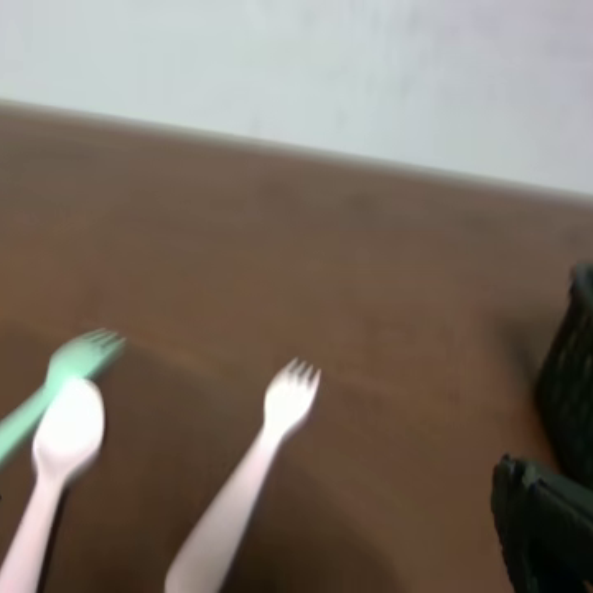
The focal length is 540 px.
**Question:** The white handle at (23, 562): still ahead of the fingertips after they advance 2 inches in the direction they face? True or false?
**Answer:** True

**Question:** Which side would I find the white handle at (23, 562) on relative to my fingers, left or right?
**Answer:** Left

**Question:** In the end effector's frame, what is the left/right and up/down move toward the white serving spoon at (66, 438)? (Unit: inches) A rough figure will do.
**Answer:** Left: 3 inches and down: 4 inches

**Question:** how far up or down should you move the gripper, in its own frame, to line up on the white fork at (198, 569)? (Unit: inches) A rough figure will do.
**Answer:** Down: 5 inches

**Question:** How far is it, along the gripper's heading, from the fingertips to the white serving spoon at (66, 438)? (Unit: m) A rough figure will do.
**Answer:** 0.14 meters

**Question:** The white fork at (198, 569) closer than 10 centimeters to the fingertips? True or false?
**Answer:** False

